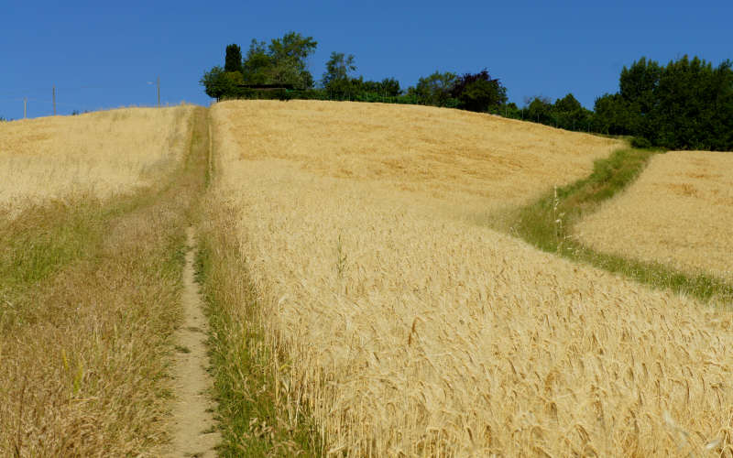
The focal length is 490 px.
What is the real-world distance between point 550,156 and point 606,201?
14.4m

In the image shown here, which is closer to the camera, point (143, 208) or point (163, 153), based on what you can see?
point (143, 208)

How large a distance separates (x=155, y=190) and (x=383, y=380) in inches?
784

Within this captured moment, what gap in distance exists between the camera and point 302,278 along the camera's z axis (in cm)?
602

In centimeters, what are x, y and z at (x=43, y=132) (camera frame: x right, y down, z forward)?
(-2673, -800, 4053)

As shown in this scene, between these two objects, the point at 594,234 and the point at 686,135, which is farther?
the point at 686,135

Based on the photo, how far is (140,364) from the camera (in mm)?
5188

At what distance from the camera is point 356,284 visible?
597cm

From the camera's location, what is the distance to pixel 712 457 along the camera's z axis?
2.75 m

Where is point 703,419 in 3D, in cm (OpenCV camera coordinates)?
(212, 120, 308)

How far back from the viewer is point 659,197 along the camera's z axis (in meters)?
23.8

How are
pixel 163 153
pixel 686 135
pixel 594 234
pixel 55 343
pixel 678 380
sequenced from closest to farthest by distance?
pixel 678 380
pixel 55 343
pixel 594 234
pixel 163 153
pixel 686 135

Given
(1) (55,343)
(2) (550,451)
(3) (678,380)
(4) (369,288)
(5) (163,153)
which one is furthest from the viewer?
(5) (163,153)

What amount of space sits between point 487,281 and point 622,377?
2892 mm

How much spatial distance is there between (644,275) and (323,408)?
9.72m

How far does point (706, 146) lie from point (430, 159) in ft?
109

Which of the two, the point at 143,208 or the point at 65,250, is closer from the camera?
the point at 65,250

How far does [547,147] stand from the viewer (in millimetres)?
41188

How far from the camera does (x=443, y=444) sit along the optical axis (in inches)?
124

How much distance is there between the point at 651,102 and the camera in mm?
63500

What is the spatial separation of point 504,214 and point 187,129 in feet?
112

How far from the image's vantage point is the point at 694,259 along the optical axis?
488 inches

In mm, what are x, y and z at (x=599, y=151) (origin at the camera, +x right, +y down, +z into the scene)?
(19775, -6566, 41531)
